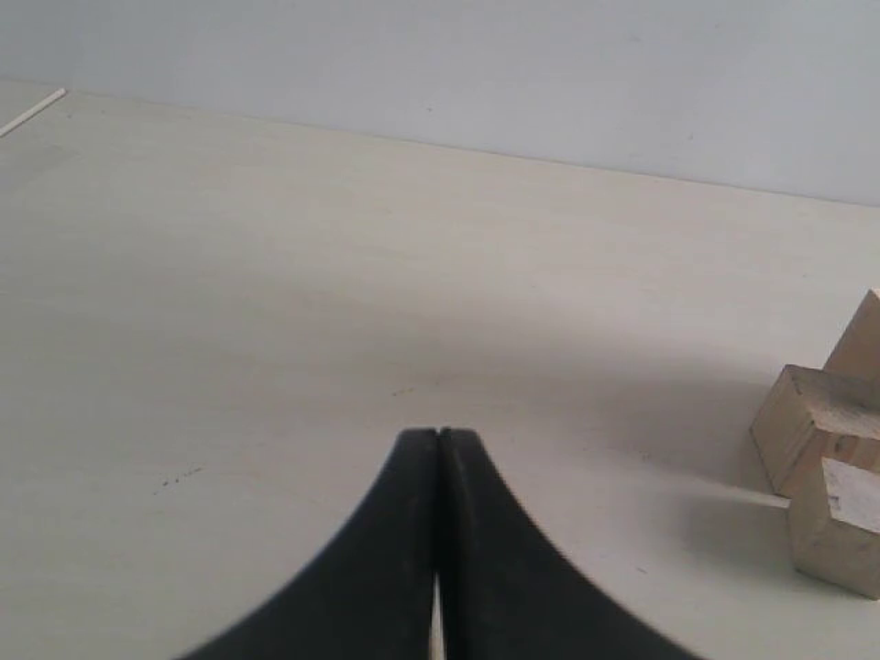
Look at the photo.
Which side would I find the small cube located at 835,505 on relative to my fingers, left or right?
Right

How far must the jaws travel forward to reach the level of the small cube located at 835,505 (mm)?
149 mm

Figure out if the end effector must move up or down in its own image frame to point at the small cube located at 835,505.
Down

